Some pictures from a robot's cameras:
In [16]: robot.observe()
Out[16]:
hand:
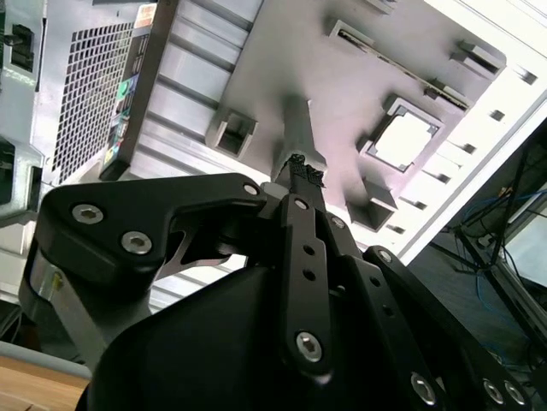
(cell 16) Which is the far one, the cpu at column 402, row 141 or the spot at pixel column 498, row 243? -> spot at pixel column 498, row 243
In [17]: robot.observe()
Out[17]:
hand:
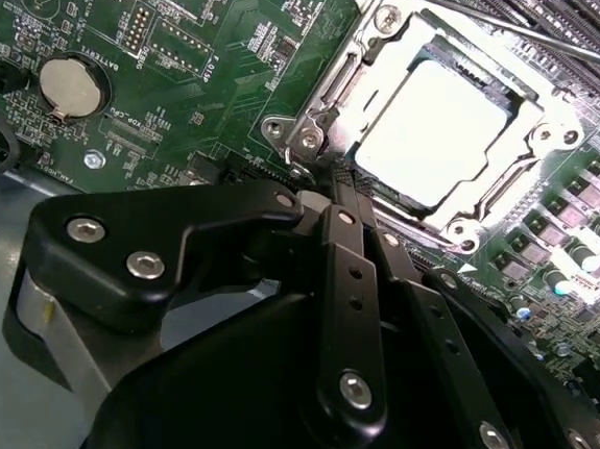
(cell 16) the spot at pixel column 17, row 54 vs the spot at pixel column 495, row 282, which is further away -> spot at pixel column 495, row 282
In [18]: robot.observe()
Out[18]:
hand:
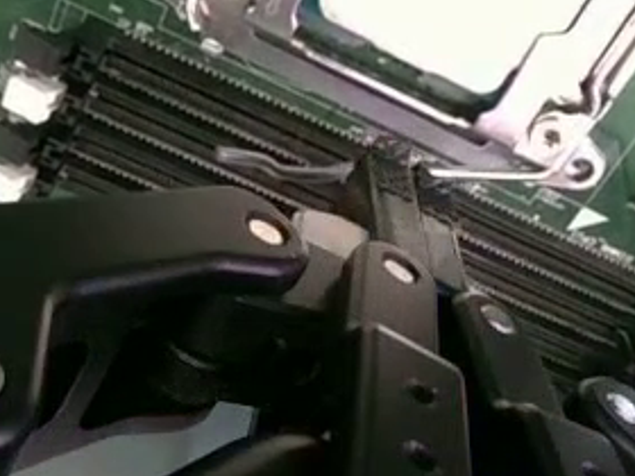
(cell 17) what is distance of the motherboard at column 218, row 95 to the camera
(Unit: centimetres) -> 17
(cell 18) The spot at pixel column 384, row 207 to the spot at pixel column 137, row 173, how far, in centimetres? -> 7
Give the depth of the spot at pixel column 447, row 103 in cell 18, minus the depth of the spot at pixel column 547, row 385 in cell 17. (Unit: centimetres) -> 9
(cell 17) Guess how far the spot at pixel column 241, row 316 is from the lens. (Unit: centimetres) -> 8
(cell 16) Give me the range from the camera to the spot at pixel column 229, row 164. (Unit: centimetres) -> 37
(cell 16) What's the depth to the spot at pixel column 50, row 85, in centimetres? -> 18
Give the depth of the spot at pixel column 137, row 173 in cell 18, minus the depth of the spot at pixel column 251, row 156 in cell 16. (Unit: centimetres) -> -17
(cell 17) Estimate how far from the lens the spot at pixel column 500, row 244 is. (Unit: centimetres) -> 19
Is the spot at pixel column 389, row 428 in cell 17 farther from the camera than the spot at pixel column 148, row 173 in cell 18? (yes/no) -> No.
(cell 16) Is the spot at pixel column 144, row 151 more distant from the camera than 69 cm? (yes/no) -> No.
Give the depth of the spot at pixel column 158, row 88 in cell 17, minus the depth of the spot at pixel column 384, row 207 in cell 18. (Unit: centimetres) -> 3
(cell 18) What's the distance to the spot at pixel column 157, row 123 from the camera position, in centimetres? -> 19
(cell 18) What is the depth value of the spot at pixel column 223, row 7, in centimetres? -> 17
